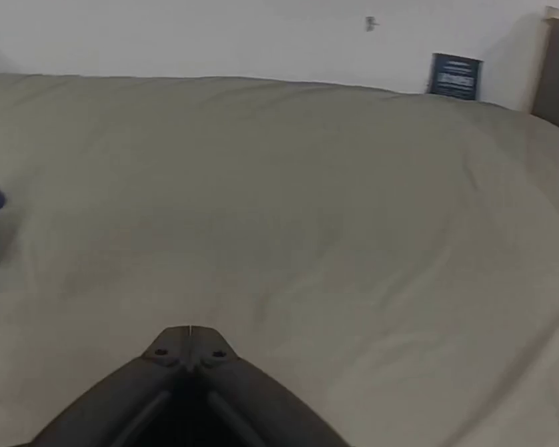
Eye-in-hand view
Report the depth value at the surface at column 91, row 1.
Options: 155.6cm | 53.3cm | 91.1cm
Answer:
91.1cm
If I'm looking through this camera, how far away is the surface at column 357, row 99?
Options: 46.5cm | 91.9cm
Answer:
91.9cm
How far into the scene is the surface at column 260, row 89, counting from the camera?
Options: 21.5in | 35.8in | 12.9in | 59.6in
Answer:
35.8in
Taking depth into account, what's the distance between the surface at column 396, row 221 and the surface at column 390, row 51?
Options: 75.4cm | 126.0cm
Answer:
75.4cm
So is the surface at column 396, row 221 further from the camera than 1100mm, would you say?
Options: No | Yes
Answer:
No
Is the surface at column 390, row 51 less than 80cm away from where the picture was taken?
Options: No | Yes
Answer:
No
